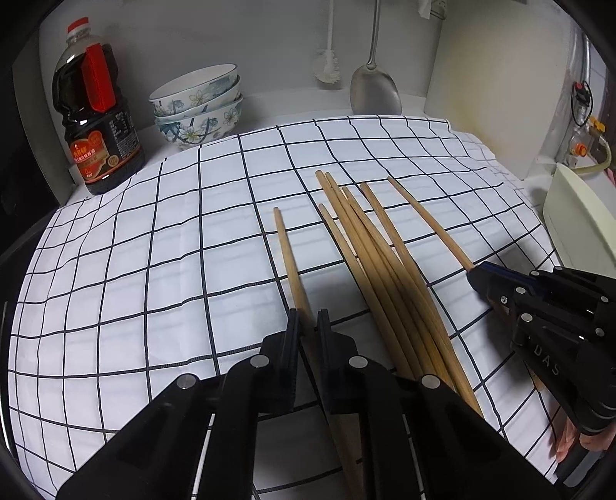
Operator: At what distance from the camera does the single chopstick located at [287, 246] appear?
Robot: around 164 mm
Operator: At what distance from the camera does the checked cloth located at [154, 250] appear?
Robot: around 159 mm
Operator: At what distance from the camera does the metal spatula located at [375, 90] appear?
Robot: around 273 mm
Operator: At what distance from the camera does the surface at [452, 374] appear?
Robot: around 105 mm
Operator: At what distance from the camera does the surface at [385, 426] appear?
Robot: around 48 mm
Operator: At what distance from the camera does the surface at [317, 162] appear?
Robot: around 232 mm
